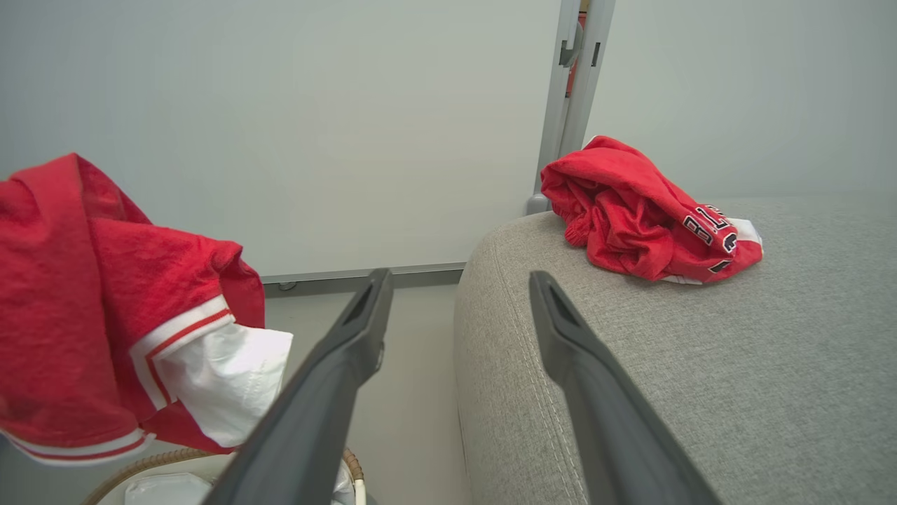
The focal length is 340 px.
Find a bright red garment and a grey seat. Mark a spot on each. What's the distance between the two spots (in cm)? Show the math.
Bright red garment: at (652, 236), depth ≈ 26.7 cm
Grey seat: at (755, 353), depth ≈ 21.7 cm
Gap in the image plane ≈ 8.8 cm
Depth gap = 26.7 − 21.7 = 5.0 cm
Distance = √(gap in the image plane² + depth gap²) = √(8.8² + 5.0²) = 10.1 cm
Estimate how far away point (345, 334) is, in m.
0.083
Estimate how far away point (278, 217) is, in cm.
65.2
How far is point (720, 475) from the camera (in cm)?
16.8
